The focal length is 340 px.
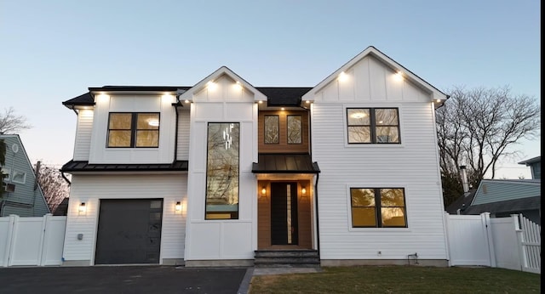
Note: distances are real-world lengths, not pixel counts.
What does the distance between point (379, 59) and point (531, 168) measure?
18133 mm

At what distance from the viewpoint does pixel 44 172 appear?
33969 millimetres

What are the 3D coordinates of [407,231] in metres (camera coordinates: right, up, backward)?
(4.39, -2.76, -11.13)

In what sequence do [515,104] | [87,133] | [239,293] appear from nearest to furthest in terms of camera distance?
1. [239,293]
2. [87,133]
3. [515,104]

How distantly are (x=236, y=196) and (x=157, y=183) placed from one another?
3039 mm

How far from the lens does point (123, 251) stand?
38.9ft

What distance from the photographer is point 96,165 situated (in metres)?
12.0

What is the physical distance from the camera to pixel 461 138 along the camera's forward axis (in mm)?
28406

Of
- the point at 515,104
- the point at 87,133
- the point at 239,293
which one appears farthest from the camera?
the point at 515,104

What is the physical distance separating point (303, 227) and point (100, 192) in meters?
7.31

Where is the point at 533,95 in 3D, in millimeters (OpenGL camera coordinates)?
(19884, 3925, -26062)

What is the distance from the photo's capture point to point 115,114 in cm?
1266

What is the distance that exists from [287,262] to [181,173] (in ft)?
15.7

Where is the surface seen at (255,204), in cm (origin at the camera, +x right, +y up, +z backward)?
(-58, -189, -1127)

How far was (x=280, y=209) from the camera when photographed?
1243 centimetres

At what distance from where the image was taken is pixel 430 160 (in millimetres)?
11703

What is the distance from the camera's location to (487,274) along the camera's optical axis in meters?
9.09

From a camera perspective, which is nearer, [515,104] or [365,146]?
[365,146]

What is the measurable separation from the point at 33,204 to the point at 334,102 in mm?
17697

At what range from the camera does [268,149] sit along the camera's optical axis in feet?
42.2

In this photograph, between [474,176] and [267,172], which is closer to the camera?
[267,172]

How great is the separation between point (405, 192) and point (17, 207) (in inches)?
747

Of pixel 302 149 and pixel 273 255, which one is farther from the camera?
pixel 302 149
